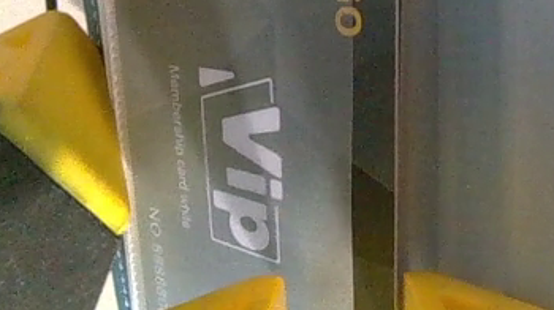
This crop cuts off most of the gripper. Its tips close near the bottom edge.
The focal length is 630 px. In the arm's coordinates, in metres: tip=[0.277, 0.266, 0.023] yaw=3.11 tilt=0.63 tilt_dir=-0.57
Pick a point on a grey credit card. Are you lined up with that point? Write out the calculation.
Grey credit card: at (249, 133)
Spot straight below the gripper: (346, 302)
Error right in the image ≈ -0.015 m
Error up in the image ≈ 0.026 m
Image right, in the arm's axes = (cos(yaw), sin(yaw)) = (cos(3.11), sin(3.11)) = (-1.000, 0.032)
Image up, in the arm's axes = (-sin(yaw), cos(yaw)) = (-0.032, -1.000)
Move = error right × image right + error up × image up = -0.015 × (-1.000, 0.032) + 0.026 × (-0.032, -1.000) = (0.014, -0.026) m
New position = tip + move = (0.277, 0.266) + (0.014, -0.026) = (0.291, 0.240) m
Distance to move = √(0.014² + (-0.026)²) = 0.030 m
Lined up (within 0.02 m)? 0.030 ≥ 0.02, so no
